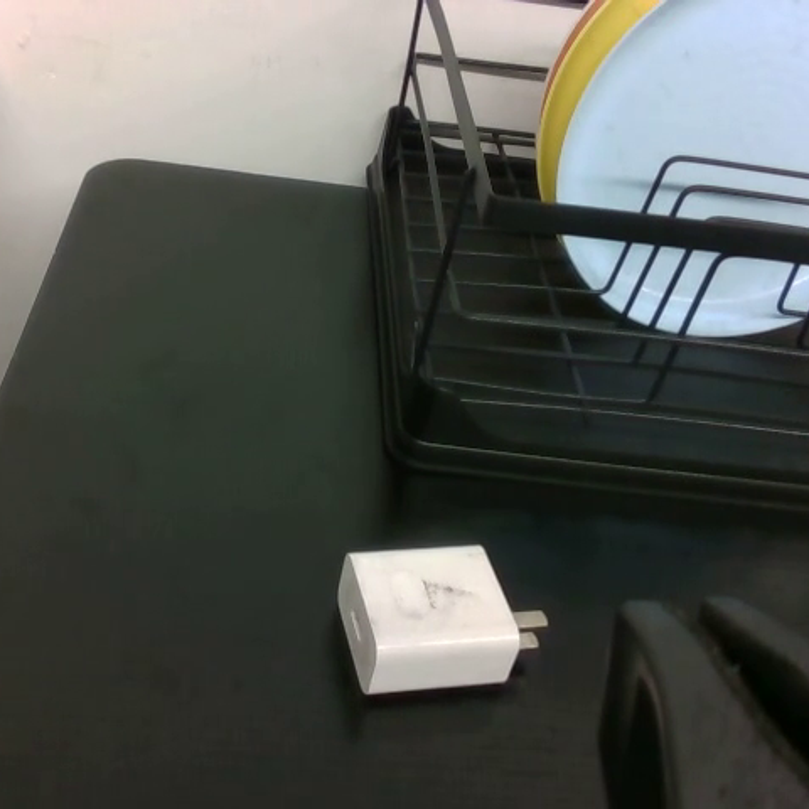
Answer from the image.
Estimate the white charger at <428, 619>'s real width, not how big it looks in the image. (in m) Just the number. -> 0.061
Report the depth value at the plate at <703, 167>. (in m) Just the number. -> 0.505
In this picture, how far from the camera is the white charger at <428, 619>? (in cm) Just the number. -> 35.8
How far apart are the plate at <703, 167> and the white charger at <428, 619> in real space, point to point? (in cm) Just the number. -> 28.9
